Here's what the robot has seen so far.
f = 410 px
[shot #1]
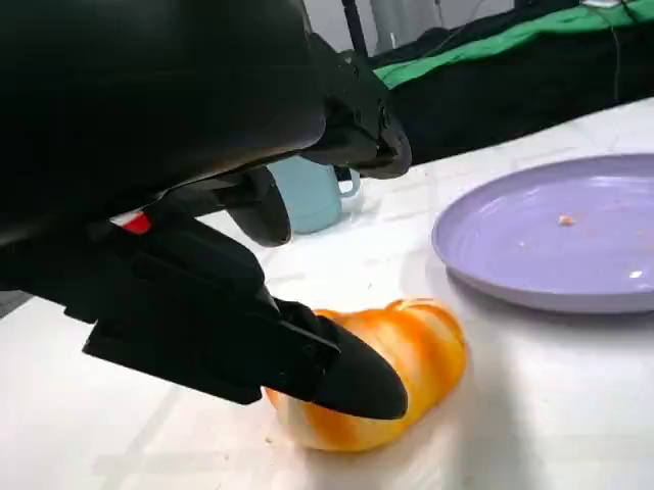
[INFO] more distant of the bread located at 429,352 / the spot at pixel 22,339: the spot at pixel 22,339
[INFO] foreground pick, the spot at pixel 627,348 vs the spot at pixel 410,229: the spot at pixel 627,348
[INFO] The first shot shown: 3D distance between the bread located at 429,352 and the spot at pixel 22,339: 0.480 m
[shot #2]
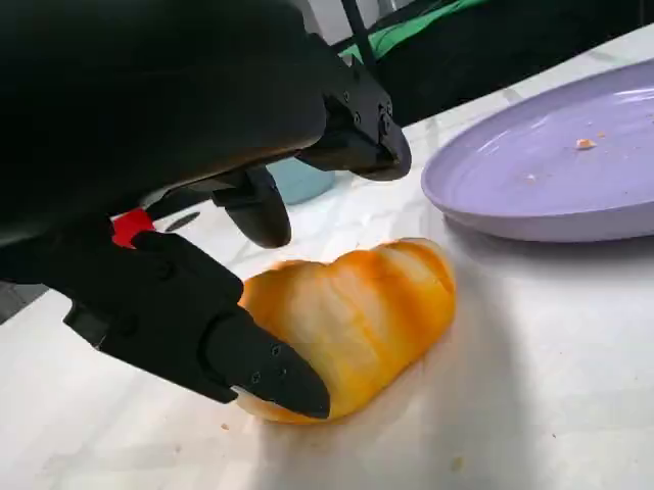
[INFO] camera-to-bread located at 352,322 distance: 0.138 m
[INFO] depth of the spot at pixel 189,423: 0.184 m
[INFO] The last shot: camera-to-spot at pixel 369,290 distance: 0.143 m
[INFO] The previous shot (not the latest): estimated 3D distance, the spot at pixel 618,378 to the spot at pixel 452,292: 0.111 m
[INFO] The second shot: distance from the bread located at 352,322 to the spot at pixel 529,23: 0.748 m
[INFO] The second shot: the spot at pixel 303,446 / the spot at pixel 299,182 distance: 0.283 m
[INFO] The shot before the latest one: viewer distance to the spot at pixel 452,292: 0.272 m
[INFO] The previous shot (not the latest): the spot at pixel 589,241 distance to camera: 0.269 m
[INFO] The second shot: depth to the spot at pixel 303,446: 0.145 m
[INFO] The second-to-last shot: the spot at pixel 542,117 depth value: 0.767 m
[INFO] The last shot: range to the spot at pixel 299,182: 0.393 m
